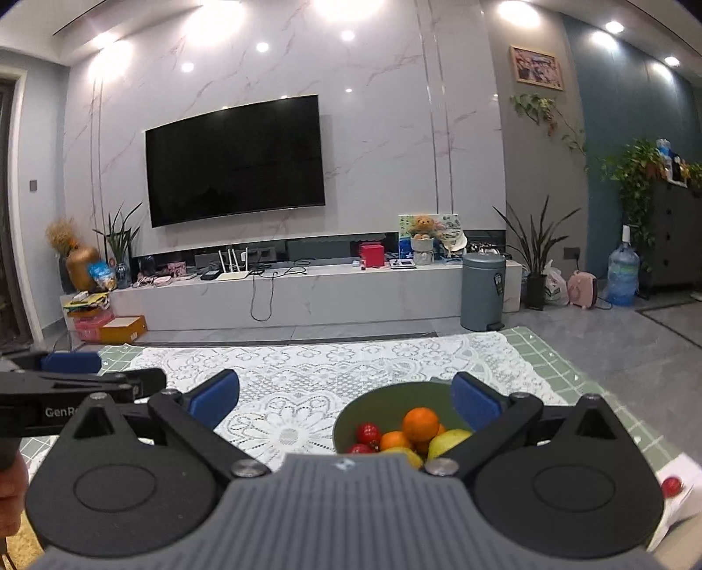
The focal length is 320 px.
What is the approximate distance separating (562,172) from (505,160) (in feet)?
1.611

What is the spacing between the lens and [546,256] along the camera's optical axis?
1858mm

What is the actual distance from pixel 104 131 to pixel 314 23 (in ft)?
5.893

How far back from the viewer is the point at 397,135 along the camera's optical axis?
1.889 meters

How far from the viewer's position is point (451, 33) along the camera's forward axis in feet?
5.413

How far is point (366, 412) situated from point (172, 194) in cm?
208.8

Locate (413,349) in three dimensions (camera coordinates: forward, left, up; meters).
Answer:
(0.699, -0.146, -0.117)

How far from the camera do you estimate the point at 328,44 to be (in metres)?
1.704

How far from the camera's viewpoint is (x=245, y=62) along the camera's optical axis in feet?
5.698

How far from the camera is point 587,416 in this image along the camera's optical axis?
0.069 meters

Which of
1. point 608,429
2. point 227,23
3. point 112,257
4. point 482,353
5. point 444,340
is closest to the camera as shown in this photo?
point 608,429

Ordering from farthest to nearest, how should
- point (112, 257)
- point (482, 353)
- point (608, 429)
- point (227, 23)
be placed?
point (112, 257)
point (227, 23)
point (482, 353)
point (608, 429)

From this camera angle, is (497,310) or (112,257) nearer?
(497,310)

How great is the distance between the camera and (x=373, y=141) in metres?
1.902

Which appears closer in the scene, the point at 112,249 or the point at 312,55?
the point at 312,55

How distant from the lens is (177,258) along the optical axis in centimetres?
217.6

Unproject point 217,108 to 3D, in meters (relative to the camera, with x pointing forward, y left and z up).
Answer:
(1.827, 0.855, 1.253)

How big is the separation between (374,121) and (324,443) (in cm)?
194.6

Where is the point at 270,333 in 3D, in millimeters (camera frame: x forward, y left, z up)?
(1882, 440, -225)

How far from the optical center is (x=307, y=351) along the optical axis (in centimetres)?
72.7

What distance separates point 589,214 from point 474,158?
3.464 ft

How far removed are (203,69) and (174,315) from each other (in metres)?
1.730

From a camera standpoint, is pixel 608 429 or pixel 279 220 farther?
pixel 279 220
